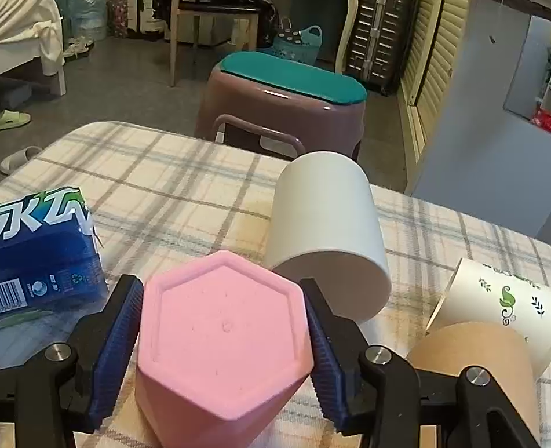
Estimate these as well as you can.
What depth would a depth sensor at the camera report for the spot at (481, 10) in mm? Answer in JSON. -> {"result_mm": 771}
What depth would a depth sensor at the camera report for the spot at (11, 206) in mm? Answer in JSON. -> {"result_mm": 150}
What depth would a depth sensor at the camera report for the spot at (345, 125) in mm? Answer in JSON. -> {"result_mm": 639}
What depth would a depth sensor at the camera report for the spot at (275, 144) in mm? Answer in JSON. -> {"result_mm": 656}
